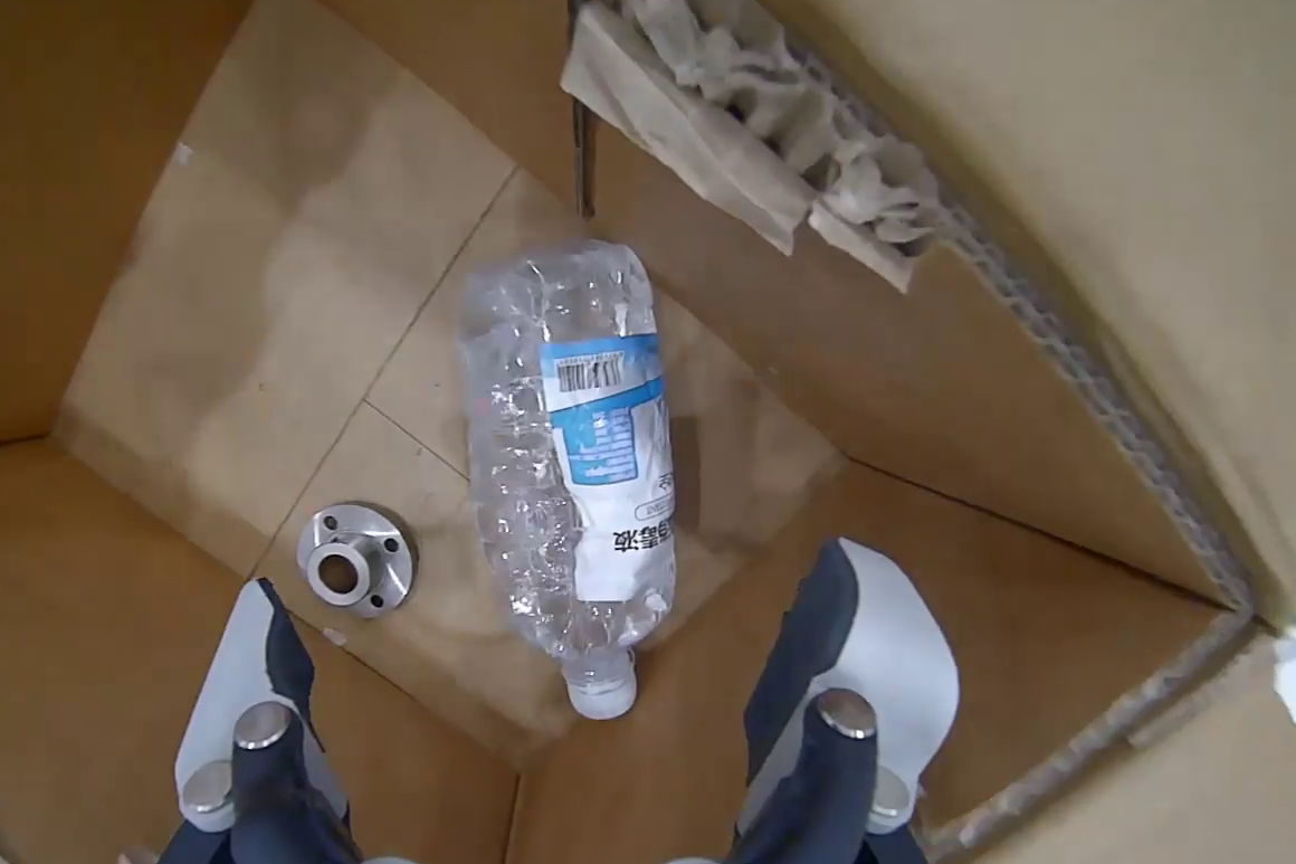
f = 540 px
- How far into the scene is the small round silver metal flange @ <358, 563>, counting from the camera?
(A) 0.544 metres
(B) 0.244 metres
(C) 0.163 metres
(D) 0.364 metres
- (B)
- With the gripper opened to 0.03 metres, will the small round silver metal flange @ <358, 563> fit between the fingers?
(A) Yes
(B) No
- (B)
